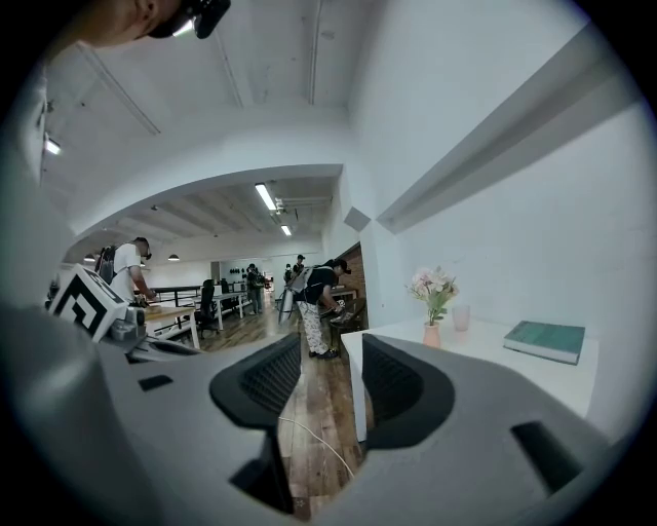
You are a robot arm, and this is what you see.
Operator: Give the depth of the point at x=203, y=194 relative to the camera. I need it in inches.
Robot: 115.2
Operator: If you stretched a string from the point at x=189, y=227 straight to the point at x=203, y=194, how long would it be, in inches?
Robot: 75.3
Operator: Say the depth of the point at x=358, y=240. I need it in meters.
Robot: 1.959
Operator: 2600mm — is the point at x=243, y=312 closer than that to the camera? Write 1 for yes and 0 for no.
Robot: 0
